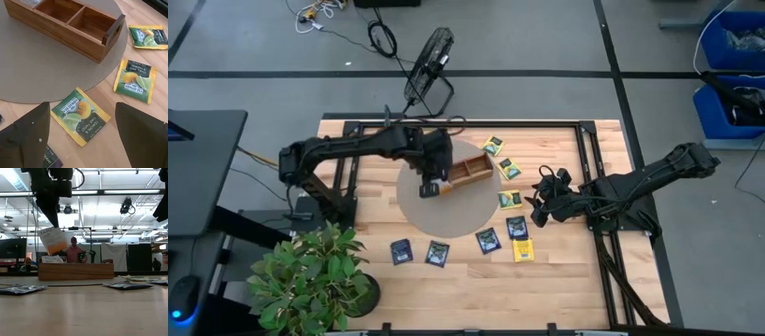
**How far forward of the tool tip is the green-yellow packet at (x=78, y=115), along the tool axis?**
Counting only the direction the gripper points, the green-yellow packet at (x=78, y=115) is ahead of the jaw tips by 14 centimetres.

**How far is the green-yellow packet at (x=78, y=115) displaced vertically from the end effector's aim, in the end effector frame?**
The up/down move of the end effector in its own frame that lines it up with the green-yellow packet at (x=78, y=115) is 9 centimetres down.

